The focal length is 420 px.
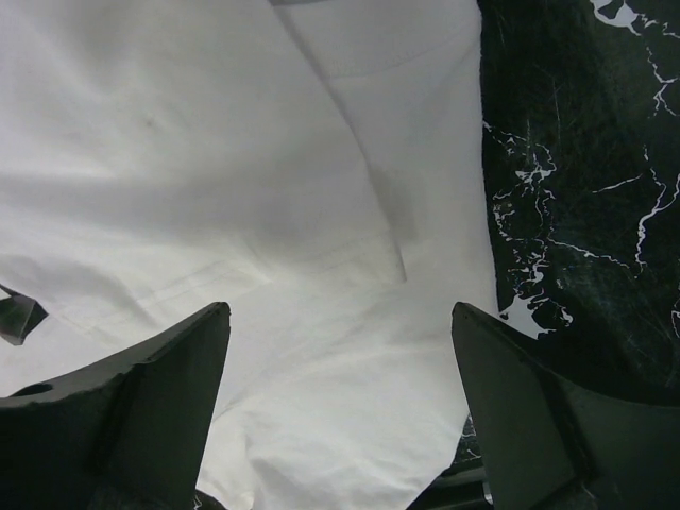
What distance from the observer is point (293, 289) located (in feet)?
0.615

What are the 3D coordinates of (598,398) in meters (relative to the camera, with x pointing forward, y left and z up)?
(0.067, -0.042, -0.023)

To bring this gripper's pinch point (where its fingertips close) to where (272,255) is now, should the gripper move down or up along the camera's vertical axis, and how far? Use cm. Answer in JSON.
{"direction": "up", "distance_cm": 2.1}

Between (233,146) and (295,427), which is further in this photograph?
(295,427)

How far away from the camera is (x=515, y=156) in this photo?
146 millimetres

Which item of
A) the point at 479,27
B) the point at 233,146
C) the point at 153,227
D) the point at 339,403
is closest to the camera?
the point at 479,27

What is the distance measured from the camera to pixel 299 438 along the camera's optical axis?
9.96 inches

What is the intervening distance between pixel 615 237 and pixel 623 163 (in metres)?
0.031

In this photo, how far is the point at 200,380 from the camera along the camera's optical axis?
120 millimetres

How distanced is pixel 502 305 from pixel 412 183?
0.072 m

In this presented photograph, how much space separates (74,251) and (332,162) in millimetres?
124

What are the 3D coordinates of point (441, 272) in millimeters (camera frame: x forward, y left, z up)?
(177, -41, -6)

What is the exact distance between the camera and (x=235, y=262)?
0.598 feet

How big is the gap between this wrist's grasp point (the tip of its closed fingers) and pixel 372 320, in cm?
4.7

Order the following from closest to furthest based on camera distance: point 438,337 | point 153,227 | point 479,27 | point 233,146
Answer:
point 479,27 < point 233,146 < point 153,227 < point 438,337

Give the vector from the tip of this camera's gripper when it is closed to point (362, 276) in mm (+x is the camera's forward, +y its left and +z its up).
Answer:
(31, -10, 12)

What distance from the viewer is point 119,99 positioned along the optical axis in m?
0.145

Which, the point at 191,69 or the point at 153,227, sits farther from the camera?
the point at 153,227

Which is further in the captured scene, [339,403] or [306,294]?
[339,403]

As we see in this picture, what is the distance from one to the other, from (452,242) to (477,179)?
0.028 metres

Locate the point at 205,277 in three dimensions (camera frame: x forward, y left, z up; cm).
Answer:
(18.9, 6.3, -0.8)

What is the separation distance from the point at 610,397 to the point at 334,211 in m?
0.117

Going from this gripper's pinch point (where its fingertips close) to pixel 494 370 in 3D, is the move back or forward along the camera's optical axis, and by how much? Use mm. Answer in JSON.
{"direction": "back", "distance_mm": 38}

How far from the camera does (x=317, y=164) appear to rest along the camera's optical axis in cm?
15.6

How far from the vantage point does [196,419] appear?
117mm

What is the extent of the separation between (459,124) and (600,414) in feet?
0.344

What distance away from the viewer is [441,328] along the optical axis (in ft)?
0.636
